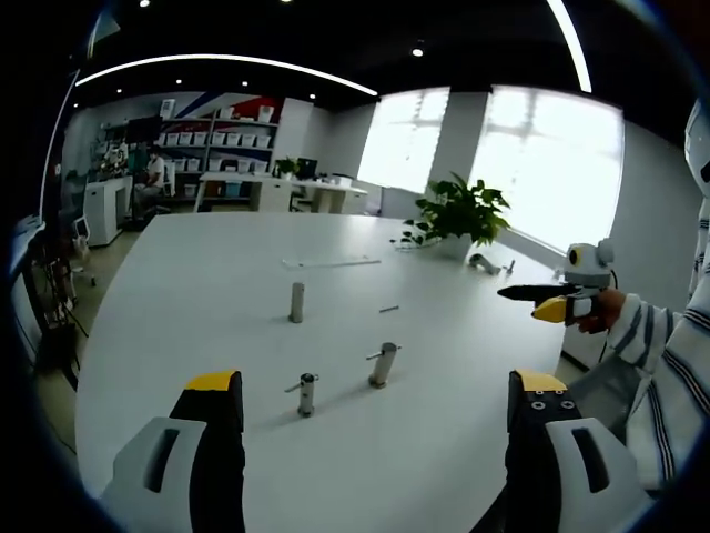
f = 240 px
Operator: What's the depth to the pins located at 382,365?
A: 26.8 cm
B: 9.4 cm
C: 15.9 cm
Robot: A
Operator: Would you say the spot at 244,163 or the spot at 287,325 is farther from the camera?
A: the spot at 287,325
B: the spot at 244,163
Robot: B
Operator: is the camera less than 39 cm away from the spot at 546,332
A: No
B: Yes
Robot: A
